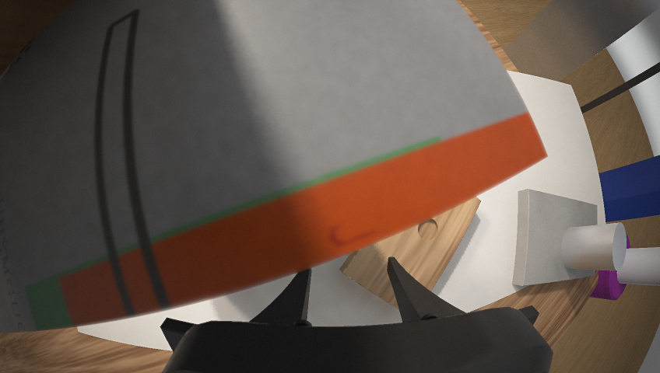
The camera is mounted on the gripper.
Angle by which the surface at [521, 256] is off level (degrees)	90
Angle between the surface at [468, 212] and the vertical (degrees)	90
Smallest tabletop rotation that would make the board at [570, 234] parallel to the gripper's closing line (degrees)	7
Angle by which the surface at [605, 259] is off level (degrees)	90
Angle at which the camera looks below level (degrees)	79
